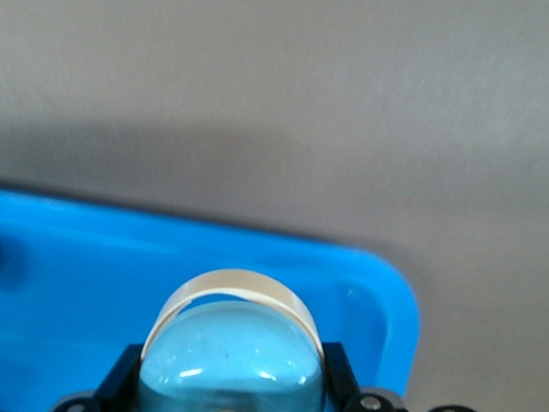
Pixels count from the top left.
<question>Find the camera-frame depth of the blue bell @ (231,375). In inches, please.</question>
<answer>About 4.2 in</answer>
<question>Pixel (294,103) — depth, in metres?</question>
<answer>About 0.198 m</answer>
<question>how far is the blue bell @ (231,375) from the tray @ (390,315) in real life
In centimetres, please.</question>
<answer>About 9.6 cm</answer>
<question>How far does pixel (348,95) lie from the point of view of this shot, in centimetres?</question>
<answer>About 19.7 cm</answer>
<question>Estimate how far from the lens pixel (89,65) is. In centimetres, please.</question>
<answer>About 19.5 cm</answer>
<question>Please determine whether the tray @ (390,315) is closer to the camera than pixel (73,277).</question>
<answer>Yep</answer>
